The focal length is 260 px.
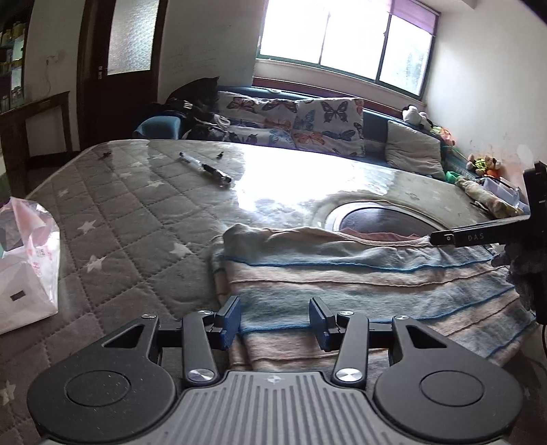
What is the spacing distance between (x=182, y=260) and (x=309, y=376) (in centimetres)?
18.9

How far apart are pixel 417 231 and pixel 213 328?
36.0cm

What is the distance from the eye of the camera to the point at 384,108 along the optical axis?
2193mm

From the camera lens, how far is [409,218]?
0.383m

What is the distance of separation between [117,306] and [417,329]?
20.0cm

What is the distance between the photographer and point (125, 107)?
5.931ft

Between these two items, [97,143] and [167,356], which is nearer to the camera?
[167,356]

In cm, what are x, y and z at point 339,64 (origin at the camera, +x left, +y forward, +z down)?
(-72.0, 227.5, -196.9)

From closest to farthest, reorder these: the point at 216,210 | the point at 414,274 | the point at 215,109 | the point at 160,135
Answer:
the point at 414,274 → the point at 216,210 → the point at 160,135 → the point at 215,109

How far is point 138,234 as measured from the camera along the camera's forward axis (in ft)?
0.788

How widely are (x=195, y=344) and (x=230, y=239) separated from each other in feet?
0.493

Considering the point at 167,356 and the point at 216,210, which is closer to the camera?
the point at 167,356

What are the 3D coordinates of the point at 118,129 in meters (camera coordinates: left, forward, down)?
(1.493, 1.909, -1.054)

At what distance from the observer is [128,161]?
1.282 ft

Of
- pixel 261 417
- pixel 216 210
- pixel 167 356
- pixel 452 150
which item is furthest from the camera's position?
pixel 452 150

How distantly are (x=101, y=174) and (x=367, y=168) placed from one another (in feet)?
1.778

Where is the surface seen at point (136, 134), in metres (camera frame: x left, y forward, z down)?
(0.729, 1.104, -0.558)

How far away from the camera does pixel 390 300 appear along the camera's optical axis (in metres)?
0.216

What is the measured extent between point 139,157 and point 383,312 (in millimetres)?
459

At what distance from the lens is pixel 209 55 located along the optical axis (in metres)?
1.569

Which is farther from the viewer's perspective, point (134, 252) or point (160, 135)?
point (160, 135)

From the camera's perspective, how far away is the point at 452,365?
5.2cm

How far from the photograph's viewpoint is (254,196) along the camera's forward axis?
0.341 m
